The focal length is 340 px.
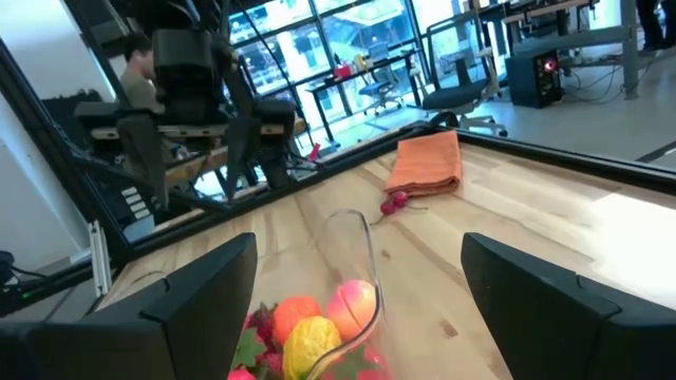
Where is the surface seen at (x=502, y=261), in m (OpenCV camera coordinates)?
(0.042, 0.018, 0.087)

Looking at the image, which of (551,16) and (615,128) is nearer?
(615,128)

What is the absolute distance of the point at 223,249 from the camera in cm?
9.0

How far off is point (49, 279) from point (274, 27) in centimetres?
368.9

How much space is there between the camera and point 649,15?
313.2 centimetres

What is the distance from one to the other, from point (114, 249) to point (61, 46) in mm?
3747

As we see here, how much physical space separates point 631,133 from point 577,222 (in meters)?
2.587

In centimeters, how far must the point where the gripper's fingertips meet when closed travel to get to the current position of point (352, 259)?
34.2

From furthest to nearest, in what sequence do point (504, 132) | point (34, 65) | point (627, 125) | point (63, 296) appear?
point (34, 65)
point (504, 132)
point (627, 125)
point (63, 296)

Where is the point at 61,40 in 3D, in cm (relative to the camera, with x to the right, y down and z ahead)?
(-266.4, -143.8, 329.8)

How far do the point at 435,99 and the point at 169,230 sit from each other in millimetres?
2388

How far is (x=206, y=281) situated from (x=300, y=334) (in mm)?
229

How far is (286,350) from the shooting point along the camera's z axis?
0.906 feet

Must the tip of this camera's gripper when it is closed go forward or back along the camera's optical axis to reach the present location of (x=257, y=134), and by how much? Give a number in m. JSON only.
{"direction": "forward", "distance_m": 0.216}

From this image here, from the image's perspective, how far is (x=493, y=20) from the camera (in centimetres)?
341.0

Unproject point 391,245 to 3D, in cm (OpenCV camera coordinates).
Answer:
(7.1, 7.3, 44.3)

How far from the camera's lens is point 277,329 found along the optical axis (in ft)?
1.036

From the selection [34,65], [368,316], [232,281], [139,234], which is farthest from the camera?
[34,65]

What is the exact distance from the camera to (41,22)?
3229 mm

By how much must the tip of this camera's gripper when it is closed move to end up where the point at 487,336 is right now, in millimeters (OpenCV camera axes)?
(112, 101, 167)

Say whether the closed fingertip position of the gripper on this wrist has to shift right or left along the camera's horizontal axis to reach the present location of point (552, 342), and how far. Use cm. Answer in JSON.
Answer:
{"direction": "right", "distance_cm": 3.5}

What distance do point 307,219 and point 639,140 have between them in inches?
99.15

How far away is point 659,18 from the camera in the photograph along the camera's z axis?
3.127 meters

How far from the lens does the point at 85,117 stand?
282mm

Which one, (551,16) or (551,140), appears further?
(551,16)

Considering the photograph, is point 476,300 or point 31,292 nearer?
point 476,300

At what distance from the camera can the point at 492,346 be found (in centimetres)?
26.6
